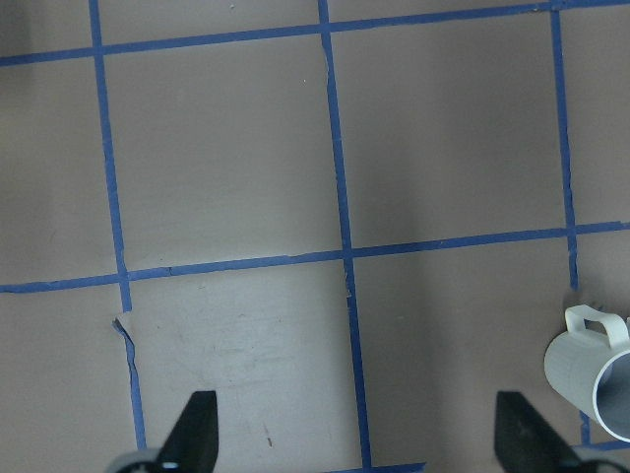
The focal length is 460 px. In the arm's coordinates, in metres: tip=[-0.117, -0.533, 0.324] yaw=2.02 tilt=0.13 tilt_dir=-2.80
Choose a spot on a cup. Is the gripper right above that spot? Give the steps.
Cup: at (595, 371)
Going straight down, the gripper lands at: (328, 296)
Error right in the image ≈ 0.233 m
Error up in the image ≈ -0.062 m
Image right, in the arm's axes = (cos(yaw), sin(yaw)) = (cos(2.02), sin(2.02)) = (-0.434, 0.901)
Image up, in the arm's axes = (-sin(yaw), cos(yaw)) = (-0.901, -0.434)
Move = error right × image right + error up × image up = 0.233 × (-0.434, 0.901) + (-0.062) × (-0.901, -0.434) = (-0.045, 0.237) m
Target = tip + move = (-0.117, -0.533) + (-0.045, 0.237) = (-0.162, -0.296) m
Length of the move = √((-0.045)² + 0.237²) = 0.241 m
Lined up (within 0.02 m)? 0.241 ≥ 0.02, so no
